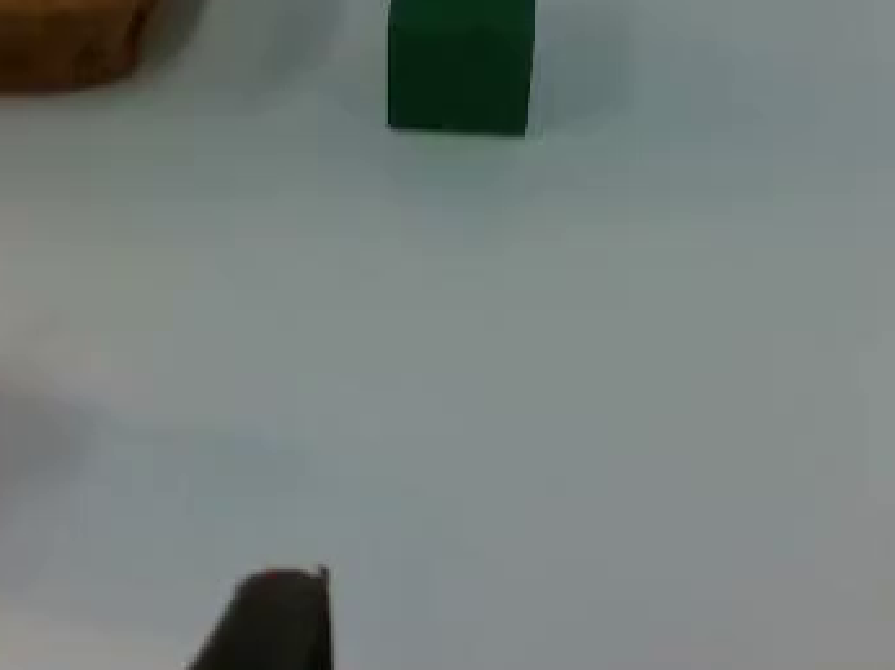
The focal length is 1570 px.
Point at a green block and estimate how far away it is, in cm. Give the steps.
Position in the image: (461, 1)
Edges: (388, 29), (533, 35)
Apparent size = √((533 − 388)² + (35 − 29)²) = 145 px
True size ≈ 4.7 cm
Depth = focal length × true size ÷ apparent size = 1570 × 4.7 ÷ 145 = 50.9 cm
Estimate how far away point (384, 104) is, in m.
0.55
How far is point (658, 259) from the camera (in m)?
0.51
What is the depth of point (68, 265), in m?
0.51
